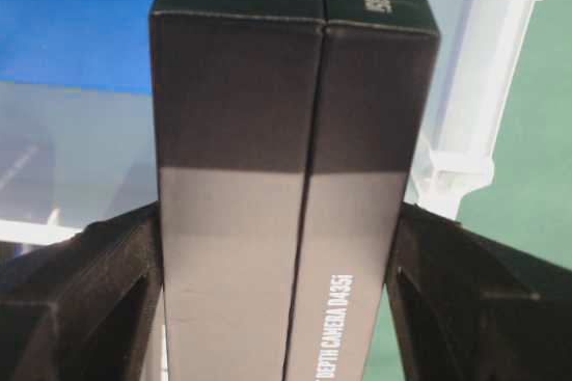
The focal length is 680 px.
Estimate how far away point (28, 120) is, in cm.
37.3
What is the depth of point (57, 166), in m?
0.34
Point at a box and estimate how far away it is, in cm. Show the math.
Pixel: (290, 194)
Edge pixels: (158, 176), (407, 176)
Apparent size = 407 - 158 = 249 px
Actual size ≈ 4.8 cm
Depth = focal length * actual size / apparent size = 680 * 4.8 / 249 = 13.1 cm
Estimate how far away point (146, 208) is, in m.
0.14
